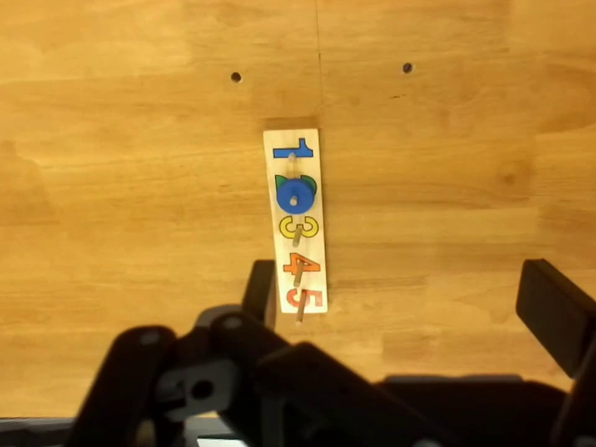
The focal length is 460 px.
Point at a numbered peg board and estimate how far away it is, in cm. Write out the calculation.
Location: (311, 246)
Edge pixels: (271, 227), (323, 223)
Span in pixels = sqrt((323 - 271)^2 + (227 - 223)^2) = 52 px
Real span: about 5.6 cm
Distance = focal length * real span / span in pixels = 460 * 5.6 / 52 = 49.5 cm
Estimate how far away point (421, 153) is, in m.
0.45
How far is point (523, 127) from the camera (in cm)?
43.7
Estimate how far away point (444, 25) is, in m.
0.41
